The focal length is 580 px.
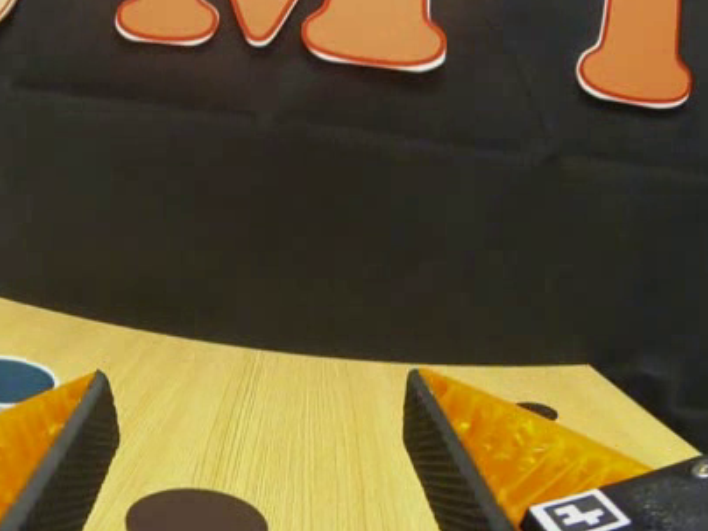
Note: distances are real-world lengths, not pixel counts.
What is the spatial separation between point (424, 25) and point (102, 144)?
1.228ft

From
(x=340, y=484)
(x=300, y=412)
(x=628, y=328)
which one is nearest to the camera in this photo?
(x=340, y=484)

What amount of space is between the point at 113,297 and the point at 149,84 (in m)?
0.286

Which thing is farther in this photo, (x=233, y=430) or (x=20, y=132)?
(x=20, y=132)

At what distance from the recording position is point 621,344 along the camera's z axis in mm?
623

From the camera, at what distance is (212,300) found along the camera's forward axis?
2.027 ft

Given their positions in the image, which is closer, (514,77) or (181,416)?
(181,416)

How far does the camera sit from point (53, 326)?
1.850ft

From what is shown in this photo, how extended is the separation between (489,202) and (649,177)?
0.607ft

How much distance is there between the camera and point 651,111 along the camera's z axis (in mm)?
519

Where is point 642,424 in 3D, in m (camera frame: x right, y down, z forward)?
(0.295, 0.199, 0.500)

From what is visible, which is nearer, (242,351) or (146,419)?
(146,419)

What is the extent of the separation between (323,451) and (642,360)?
0.423 metres

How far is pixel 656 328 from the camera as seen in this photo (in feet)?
2.011

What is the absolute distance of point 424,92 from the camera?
0.525m

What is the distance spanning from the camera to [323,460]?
42.5 cm

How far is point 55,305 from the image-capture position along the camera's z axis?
63.5cm

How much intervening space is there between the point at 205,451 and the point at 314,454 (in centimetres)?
8.4

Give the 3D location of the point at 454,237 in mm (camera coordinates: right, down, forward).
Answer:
(105, -30, 580)

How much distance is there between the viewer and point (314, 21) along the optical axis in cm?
50.1

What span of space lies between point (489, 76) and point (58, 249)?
53.2cm

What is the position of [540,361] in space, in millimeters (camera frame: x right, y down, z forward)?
(221, 137, 638)

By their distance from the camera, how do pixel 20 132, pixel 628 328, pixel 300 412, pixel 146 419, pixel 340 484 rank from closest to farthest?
pixel 340 484
pixel 146 419
pixel 300 412
pixel 20 132
pixel 628 328
